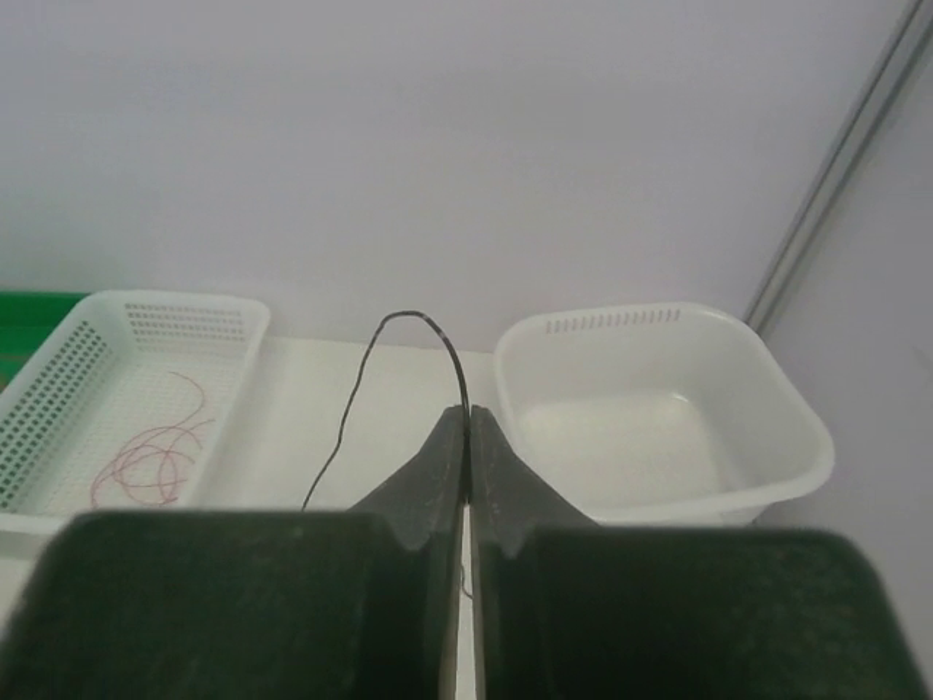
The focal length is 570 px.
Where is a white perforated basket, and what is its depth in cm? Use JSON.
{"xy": [656, 411], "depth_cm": 82.9}
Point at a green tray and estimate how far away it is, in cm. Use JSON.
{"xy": [31, 314], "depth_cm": 85.5}
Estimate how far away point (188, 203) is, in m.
0.724
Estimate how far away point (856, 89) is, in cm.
58.4
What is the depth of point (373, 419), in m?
0.792
